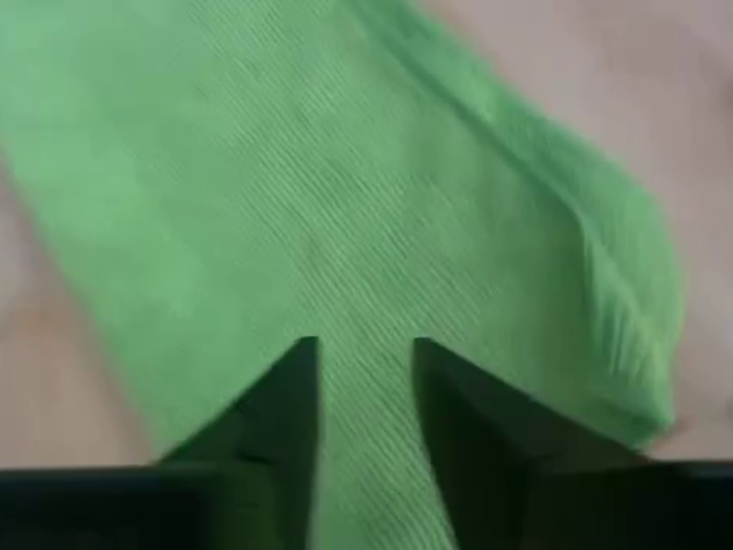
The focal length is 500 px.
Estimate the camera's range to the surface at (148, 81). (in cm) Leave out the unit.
18.6
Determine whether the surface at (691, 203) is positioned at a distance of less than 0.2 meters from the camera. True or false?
True.
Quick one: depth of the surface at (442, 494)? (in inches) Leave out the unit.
3.6
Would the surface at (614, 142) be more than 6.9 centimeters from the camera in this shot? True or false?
True.
